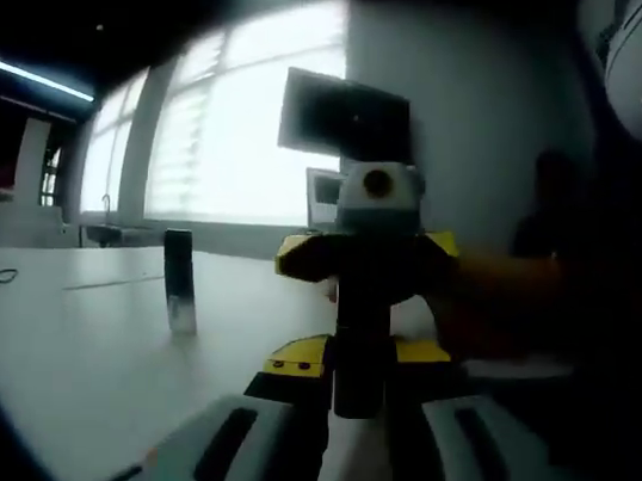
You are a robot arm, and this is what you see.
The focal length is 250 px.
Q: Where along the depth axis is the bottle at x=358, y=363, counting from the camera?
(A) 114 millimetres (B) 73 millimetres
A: (A) 114 millimetres
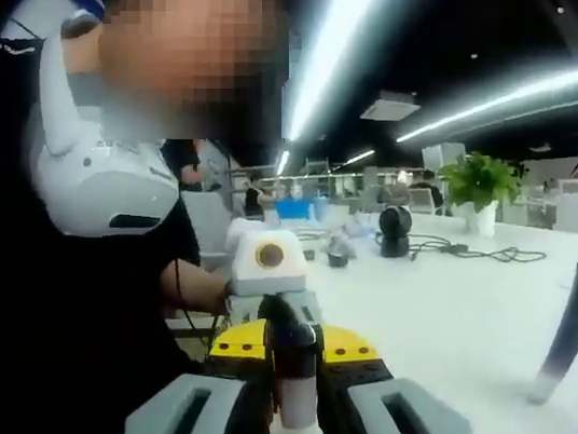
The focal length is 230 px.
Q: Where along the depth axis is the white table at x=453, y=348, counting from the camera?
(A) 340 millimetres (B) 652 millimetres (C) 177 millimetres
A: (C) 177 millimetres
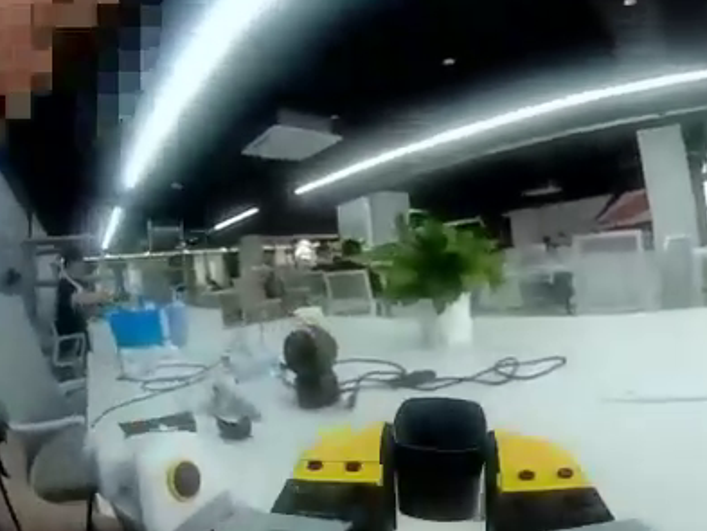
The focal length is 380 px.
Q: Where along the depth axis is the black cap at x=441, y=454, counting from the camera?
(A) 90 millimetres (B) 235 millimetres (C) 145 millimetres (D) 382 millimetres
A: (A) 90 millimetres
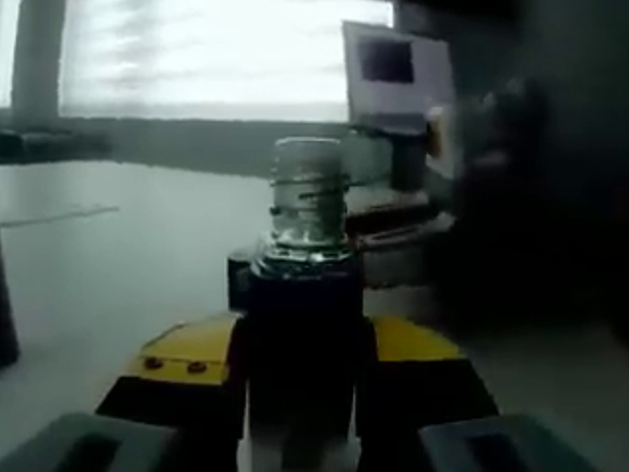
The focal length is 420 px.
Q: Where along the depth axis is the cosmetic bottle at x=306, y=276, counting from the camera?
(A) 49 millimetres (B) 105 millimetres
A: (B) 105 millimetres
